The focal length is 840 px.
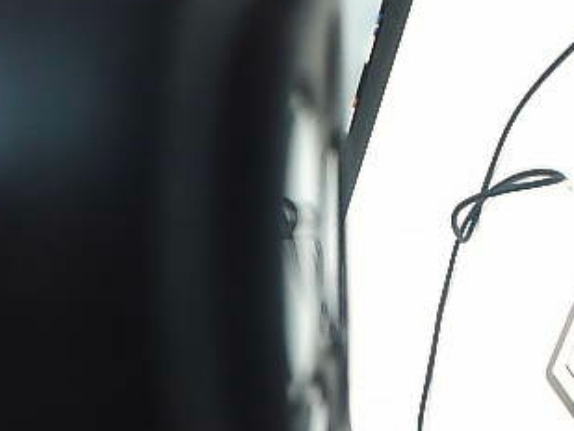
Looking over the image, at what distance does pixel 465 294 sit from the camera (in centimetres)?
46.0

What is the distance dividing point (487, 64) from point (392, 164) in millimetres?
198

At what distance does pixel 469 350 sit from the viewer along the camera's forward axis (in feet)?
1.43

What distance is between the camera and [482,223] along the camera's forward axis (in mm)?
467

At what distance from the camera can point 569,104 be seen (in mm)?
390

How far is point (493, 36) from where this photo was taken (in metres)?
0.53

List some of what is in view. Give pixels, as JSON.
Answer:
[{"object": "phone", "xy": [142, 305]}]

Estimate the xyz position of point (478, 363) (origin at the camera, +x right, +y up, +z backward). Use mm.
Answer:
(96, -74, -415)

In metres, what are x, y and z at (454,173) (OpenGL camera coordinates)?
(0.108, 0.027, -0.542)

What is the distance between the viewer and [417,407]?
1.625ft

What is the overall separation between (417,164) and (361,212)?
0.17m

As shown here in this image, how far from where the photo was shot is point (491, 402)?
38.7 centimetres

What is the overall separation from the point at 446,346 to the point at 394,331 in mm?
113

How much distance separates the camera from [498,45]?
516mm
